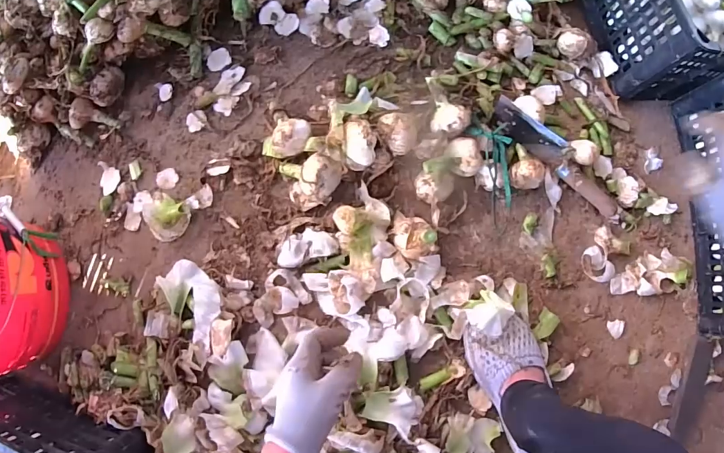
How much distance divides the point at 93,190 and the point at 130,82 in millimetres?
174

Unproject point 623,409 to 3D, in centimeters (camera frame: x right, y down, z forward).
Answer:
(40.0, 27.2, 51.8)

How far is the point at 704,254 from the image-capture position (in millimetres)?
527

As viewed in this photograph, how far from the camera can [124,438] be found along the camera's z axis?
43.9 cm

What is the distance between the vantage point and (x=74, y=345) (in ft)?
1.678

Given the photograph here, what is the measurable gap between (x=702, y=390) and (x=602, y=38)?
0.625 meters

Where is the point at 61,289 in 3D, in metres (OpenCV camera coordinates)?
(-0.441, 0.067, 0.500)

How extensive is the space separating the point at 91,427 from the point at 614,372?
2.526 ft

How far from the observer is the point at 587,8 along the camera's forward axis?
588mm

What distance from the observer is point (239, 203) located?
0.565 meters

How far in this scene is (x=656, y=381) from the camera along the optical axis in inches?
20.58

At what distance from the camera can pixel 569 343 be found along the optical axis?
534mm

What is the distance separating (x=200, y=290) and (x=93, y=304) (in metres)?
0.198

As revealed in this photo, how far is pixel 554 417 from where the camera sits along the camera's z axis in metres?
0.323

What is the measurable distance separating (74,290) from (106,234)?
0.099 metres

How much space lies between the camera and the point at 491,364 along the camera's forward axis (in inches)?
19.44

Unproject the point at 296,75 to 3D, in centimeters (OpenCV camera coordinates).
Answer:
(-9.8, -21.8, 58.0)
